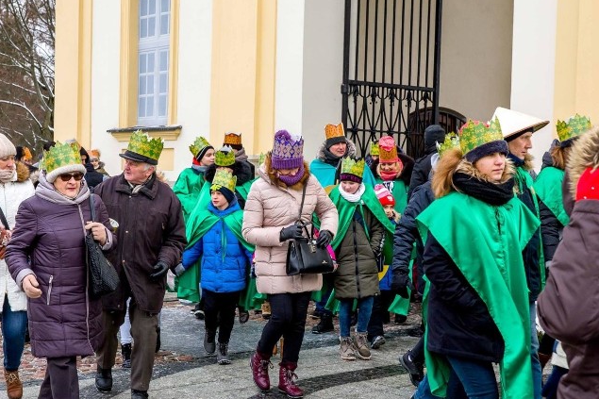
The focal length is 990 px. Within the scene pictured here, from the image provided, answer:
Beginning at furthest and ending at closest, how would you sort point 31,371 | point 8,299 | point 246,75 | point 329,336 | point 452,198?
point 246,75 → point 329,336 → point 31,371 → point 8,299 → point 452,198

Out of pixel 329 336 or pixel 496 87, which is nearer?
pixel 329 336

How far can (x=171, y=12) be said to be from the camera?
15.5 meters

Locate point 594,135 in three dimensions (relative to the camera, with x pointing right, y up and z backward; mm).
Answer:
(813, 176, -2748)

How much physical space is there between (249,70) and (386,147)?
181 inches

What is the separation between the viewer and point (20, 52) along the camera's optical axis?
3513 cm

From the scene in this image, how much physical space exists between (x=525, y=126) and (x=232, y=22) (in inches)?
359

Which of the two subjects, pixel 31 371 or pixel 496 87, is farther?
pixel 496 87

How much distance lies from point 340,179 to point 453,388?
4.15 meters

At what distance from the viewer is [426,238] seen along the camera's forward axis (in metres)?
4.55

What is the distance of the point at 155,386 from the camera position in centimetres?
705

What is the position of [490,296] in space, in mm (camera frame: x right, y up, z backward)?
(831, -422, -4312)

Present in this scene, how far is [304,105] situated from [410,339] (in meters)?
4.73

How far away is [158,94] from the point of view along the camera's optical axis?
53.8 ft

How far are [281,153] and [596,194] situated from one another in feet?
14.4

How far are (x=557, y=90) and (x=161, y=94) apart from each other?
7.98m

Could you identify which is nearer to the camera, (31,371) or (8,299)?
(8,299)

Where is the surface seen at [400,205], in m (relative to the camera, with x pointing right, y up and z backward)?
(1.03, -0.06, -10.14)

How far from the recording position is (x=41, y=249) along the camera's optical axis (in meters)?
5.46

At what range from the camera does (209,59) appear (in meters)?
14.7

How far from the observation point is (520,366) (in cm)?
426

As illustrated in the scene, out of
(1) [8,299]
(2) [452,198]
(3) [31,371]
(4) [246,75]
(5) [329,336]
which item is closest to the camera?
(2) [452,198]

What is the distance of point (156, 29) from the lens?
16314mm
